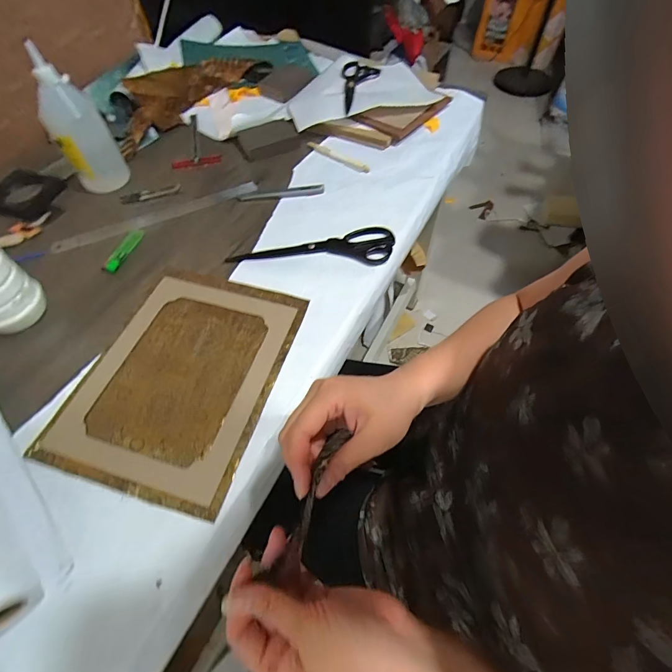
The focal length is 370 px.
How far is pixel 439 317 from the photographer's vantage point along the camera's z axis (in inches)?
52.86

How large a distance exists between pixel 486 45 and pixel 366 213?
7.493ft

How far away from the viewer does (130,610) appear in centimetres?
31.5

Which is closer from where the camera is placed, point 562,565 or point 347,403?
point 562,565

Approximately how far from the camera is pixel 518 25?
2.095 metres

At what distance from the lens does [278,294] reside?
1.665 ft

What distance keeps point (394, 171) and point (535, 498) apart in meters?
0.573

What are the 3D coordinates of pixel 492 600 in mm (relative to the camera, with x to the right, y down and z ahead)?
(102, 172, 242)

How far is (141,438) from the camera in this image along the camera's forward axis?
400 mm

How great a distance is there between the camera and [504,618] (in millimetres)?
231

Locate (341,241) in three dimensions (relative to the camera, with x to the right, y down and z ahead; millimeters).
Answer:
(8, -140, 552)

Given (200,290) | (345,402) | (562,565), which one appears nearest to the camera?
(562,565)

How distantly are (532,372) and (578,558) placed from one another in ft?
0.402

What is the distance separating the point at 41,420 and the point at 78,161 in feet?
1.391

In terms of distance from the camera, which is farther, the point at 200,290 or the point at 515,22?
the point at 515,22

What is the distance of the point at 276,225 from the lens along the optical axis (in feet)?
1.863

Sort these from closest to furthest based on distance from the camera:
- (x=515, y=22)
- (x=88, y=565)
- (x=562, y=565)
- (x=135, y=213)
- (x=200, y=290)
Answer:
(x=562, y=565)
(x=88, y=565)
(x=200, y=290)
(x=135, y=213)
(x=515, y=22)

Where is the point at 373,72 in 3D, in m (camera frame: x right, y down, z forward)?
(0.079, -0.552, 0.777)

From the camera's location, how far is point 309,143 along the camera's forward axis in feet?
2.237

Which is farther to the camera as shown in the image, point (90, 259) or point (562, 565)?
point (90, 259)

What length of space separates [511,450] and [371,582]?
0.943 ft

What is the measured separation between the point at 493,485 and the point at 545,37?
2.706m

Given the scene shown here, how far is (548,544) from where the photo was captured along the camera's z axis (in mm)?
217
